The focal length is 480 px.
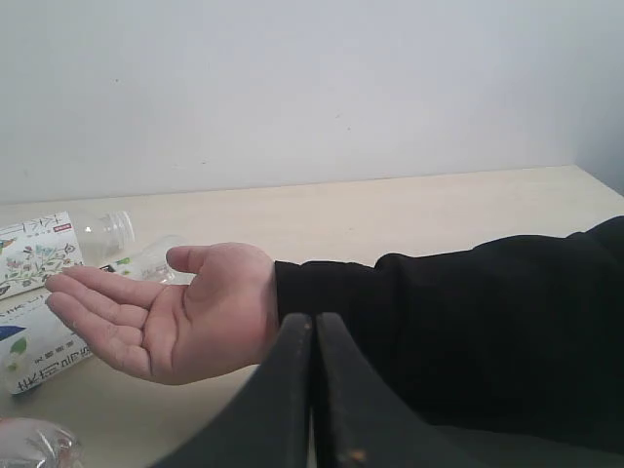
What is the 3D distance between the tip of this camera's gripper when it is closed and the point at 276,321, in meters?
0.124

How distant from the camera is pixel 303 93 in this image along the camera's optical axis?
56.4 cm

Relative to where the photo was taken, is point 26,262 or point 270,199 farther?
point 270,199

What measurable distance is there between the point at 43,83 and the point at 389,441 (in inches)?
22.48

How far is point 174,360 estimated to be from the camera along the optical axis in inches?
9.49

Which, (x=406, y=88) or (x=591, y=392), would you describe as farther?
(x=406, y=88)

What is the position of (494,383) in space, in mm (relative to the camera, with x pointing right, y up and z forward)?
(84, -76, 221)

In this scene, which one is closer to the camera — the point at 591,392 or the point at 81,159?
the point at 591,392

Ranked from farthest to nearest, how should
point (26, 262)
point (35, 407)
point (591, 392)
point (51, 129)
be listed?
point (51, 129) → point (26, 262) → point (35, 407) → point (591, 392)

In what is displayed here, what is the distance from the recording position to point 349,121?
1.945ft

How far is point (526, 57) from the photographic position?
0.578m

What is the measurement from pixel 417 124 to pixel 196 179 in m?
0.289

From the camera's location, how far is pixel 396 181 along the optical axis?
0.629m

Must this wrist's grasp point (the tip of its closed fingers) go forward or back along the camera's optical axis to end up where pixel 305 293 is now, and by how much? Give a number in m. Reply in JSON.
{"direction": "forward", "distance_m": 0.121}

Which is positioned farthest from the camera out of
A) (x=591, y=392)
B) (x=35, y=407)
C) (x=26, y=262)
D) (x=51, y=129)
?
(x=51, y=129)

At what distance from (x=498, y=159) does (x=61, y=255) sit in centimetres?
54.4

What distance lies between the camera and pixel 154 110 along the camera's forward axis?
1.810ft

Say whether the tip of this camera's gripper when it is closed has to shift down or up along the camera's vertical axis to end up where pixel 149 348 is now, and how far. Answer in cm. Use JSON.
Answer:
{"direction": "down", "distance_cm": 3.4}

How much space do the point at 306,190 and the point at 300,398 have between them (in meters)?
0.533

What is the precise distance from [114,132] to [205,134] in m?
0.102

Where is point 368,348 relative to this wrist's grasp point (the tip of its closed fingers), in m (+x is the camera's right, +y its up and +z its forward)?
(0.028, -0.031, 0.109)

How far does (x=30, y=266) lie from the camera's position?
1.478 ft

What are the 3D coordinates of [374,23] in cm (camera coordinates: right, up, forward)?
(7.0, 21.2, 53.0)

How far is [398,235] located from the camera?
512 millimetres

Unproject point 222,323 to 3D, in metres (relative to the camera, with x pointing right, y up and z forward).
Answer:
(-0.044, -0.053, 0.238)

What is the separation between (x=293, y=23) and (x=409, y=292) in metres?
0.381

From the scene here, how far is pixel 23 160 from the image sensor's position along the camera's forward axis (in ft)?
1.857
